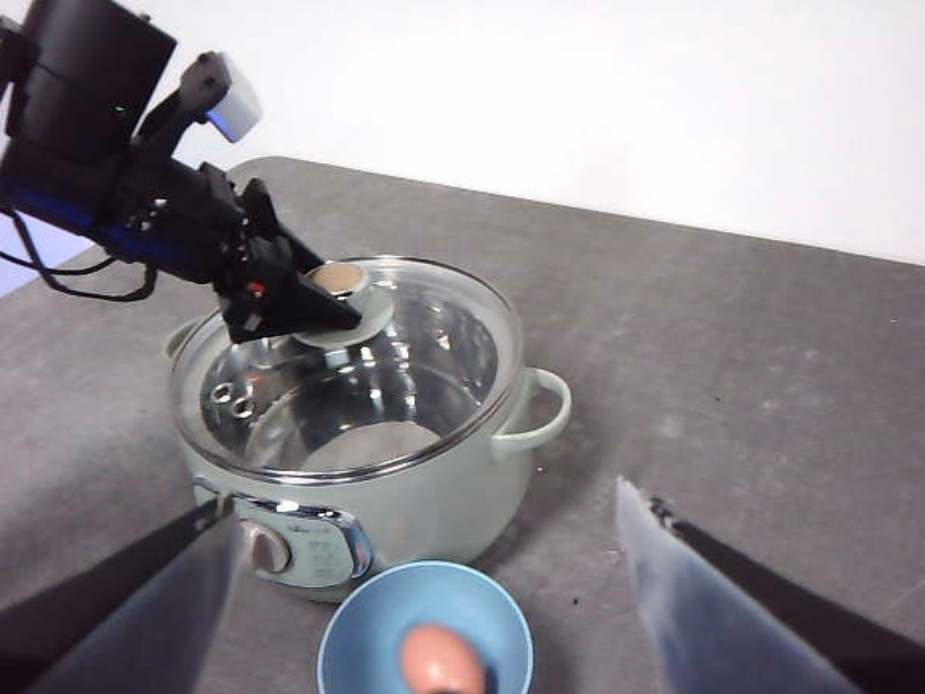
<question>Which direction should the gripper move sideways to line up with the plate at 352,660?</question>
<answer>left</answer>
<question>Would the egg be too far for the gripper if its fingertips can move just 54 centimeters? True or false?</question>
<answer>false</answer>
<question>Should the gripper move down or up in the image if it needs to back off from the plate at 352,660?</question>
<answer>up</answer>
